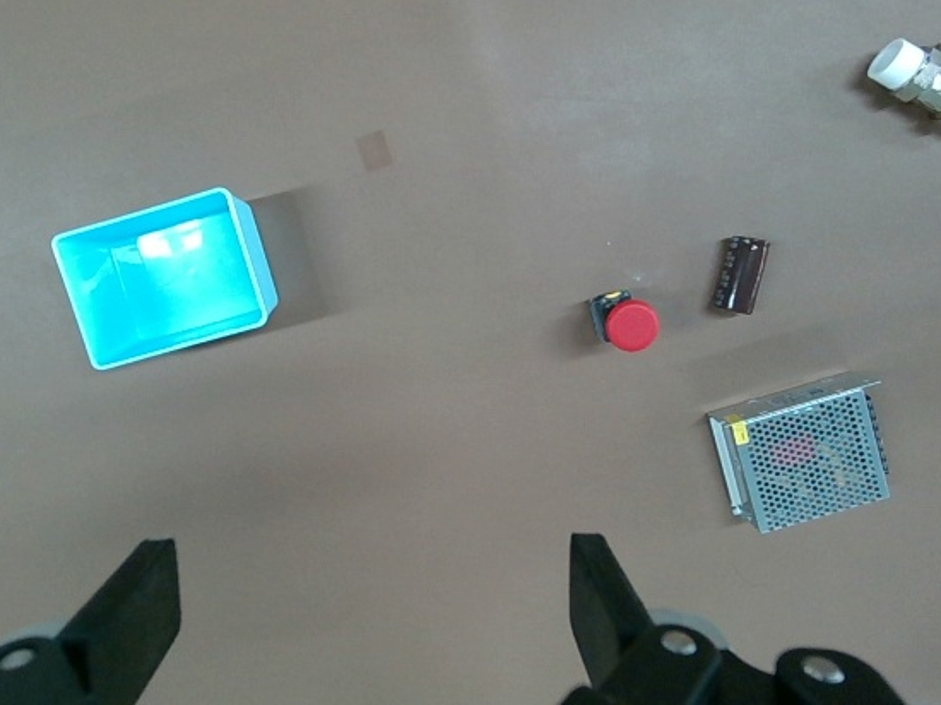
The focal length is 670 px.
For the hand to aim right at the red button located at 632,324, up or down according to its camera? Up.
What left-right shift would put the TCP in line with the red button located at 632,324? Right: 6.6 inches.
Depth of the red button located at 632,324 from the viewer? 19.3 inches.
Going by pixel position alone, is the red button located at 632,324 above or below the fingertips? Above.
